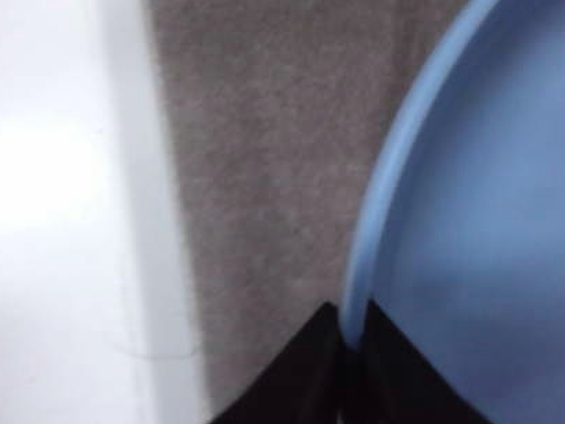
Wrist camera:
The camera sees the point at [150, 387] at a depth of 19.4cm.
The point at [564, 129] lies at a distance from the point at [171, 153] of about 11.6cm.
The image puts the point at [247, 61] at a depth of 20.0cm.
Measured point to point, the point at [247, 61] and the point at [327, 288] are 7.7cm apart.
